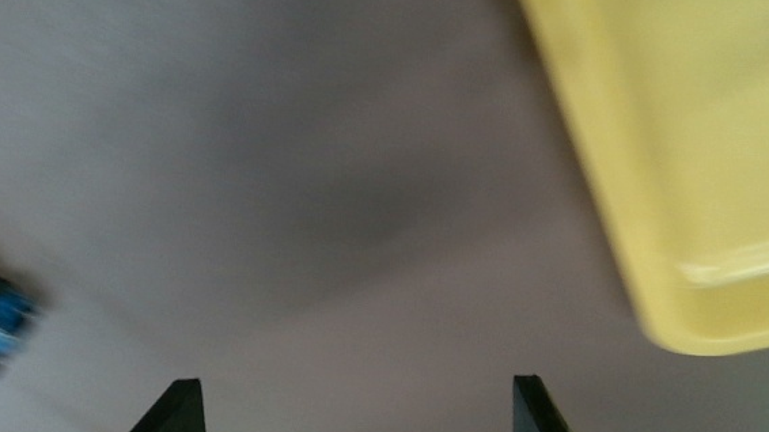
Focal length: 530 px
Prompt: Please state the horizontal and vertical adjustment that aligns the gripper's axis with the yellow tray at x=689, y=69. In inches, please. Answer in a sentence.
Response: To line the gripper up with the yellow tray at x=689, y=69 in its own frame, it should move 5.3in right and 4.1in up.

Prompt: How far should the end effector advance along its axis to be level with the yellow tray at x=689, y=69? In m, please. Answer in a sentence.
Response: The approach depth from the fingertips to the yellow tray at x=689, y=69 is about 0.066m.

